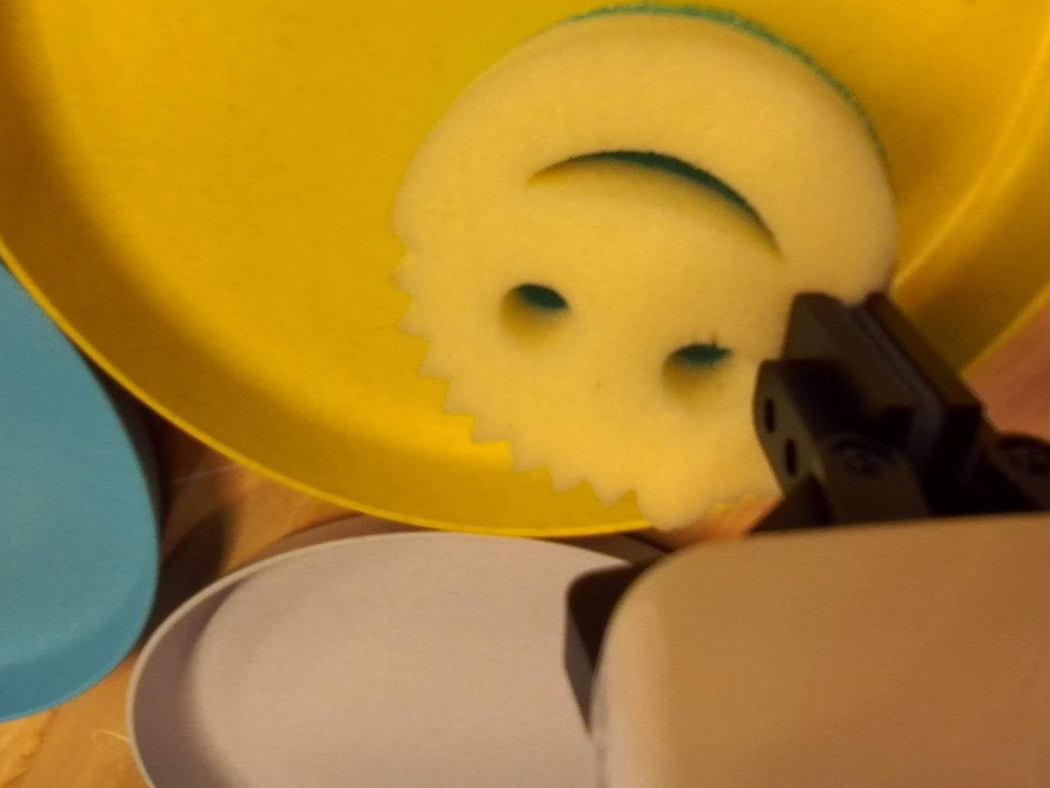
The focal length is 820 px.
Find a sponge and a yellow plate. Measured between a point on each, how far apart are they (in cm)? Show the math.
Sponge: pixel (647, 191), depth ~ 15.0 cm
Yellow plate: pixel (185, 105), depth ~ 18.8 cm
Gap across the image ~ 10.4 cm
Depth gap = 18.8 - 15.0 = 3.8 cm
Distance = sqrt(gap across the image**2 + depth gap**2) = sqrt(10.4**2 + 3.8**2) = 11.1 cm
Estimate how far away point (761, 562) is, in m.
0.076
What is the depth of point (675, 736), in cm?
6.4
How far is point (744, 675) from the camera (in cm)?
6.7
